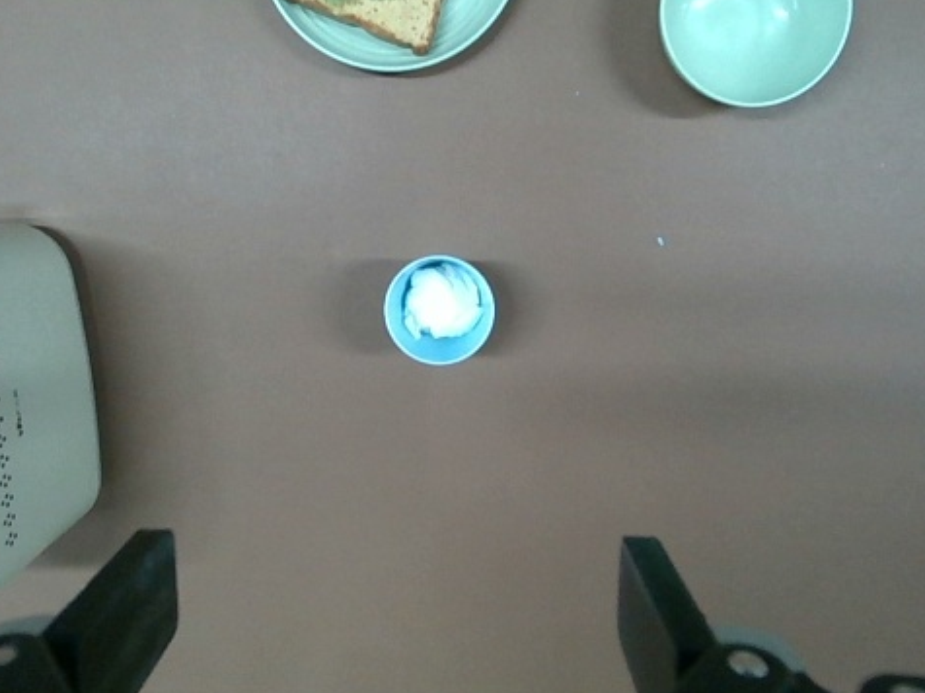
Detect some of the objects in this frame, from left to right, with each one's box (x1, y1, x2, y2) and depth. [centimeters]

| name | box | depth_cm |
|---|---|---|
| small blue bowl | [384, 255, 495, 366] | 57.1 |
| white cream | [403, 263, 483, 339] | 58.6 |

